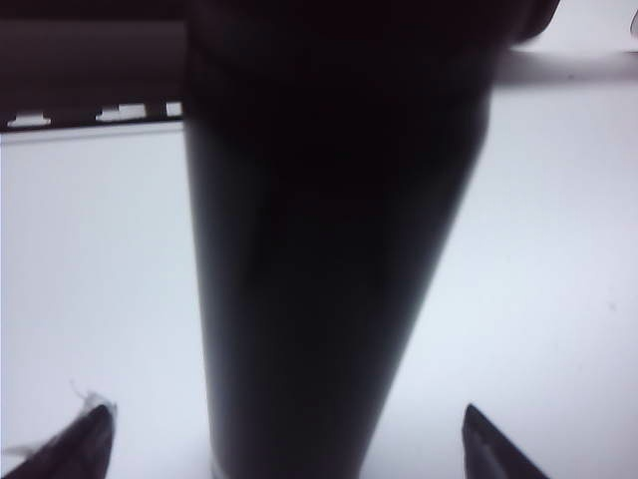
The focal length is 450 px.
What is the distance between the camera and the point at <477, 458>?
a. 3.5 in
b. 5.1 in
a.
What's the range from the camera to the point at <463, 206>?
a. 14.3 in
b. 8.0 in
a.
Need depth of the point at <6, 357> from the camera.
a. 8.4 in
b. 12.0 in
a.
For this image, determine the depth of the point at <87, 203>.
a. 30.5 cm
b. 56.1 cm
a.
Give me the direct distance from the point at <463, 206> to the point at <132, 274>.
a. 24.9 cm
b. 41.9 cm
a.
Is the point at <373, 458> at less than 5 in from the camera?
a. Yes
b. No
b.
